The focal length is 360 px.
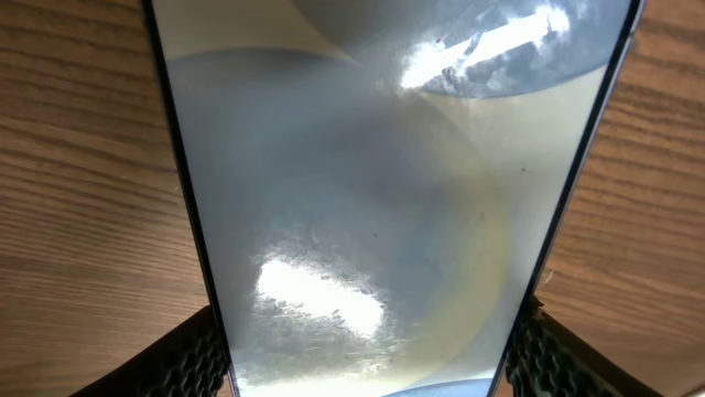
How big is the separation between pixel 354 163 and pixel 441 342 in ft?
0.161

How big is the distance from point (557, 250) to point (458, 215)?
163 mm

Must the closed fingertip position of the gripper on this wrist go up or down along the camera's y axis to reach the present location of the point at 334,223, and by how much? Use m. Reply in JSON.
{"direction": "up", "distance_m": 0.029}

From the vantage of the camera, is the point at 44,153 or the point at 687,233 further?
the point at 687,233

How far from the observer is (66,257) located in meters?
0.160

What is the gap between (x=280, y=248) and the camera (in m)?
0.070

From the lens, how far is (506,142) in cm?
6.2

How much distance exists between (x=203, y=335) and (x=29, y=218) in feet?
0.407

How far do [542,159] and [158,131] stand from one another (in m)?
0.125

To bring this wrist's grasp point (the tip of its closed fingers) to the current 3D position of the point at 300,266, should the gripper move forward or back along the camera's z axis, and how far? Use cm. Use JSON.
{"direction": "back", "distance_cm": 2.3}

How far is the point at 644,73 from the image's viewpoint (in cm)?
13.7

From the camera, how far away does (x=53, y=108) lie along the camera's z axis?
4.70 inches

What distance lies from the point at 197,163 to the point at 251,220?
14 mm

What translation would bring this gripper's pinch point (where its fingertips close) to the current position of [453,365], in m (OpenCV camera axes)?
(0.026, 0.007, -0.008)

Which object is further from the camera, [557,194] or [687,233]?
[687,233]

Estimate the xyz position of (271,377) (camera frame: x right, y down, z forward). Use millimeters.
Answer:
(-20, 44, 88)

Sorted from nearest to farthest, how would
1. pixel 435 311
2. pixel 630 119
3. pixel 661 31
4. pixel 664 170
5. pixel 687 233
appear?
pixel 435 311, pixel 661 31, pixel 630 119, pixel 664 170, pixel 687 233

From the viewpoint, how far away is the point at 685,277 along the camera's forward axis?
23.2cm

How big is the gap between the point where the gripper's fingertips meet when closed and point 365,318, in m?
0.018

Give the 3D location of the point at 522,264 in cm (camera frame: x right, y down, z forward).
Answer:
(3.6, 1.4, 7.7)

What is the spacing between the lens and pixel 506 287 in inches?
3.12

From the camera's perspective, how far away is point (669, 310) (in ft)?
0.848

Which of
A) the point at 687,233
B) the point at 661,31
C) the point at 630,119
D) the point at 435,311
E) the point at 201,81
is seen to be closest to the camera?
the point at 201,81

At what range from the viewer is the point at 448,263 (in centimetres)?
7.4

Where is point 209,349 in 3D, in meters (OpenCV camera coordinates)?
(-0.032, 0.033, 0.079)

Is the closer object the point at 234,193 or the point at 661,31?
the point at 234,193
